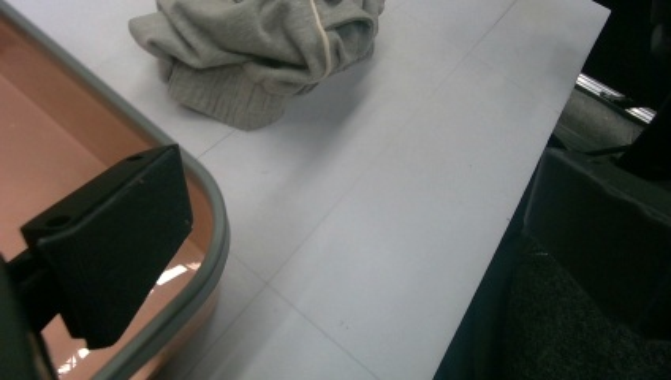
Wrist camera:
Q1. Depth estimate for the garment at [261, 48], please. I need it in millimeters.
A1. 206 millimetres.

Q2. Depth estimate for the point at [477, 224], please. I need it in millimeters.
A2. 252 millimetres.

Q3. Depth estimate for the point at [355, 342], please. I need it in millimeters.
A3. 196 millimetres.

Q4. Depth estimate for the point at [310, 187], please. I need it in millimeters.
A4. 239 millimetres.

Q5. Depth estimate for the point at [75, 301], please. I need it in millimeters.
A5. 57 millimetres.

